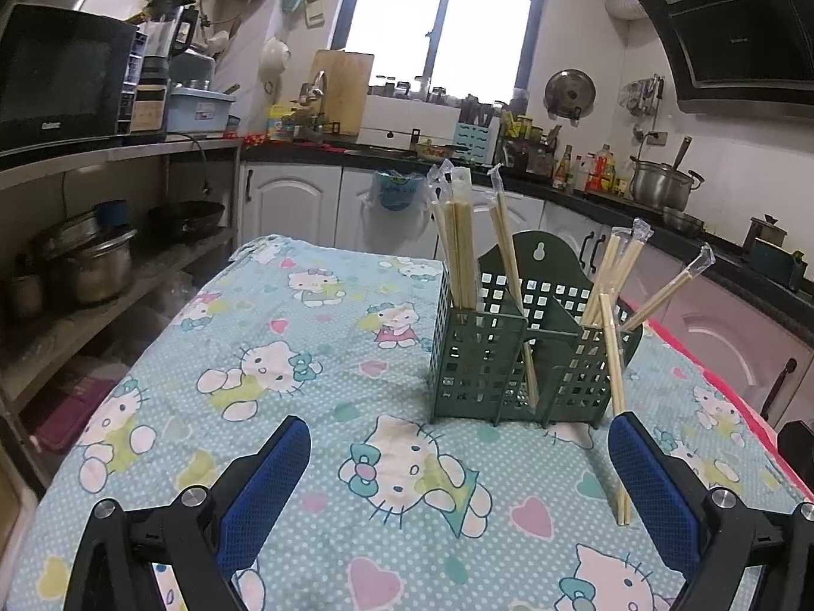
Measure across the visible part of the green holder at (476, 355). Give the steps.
Real size ≈ 16.9 cm
Edges: (519, 421), (522, 232)
Apparent size = √((522 - 519)² + (421 - 232)²) = 189 px
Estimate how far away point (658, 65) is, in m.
1.33
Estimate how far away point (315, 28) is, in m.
1.34
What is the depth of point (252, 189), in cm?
119.5
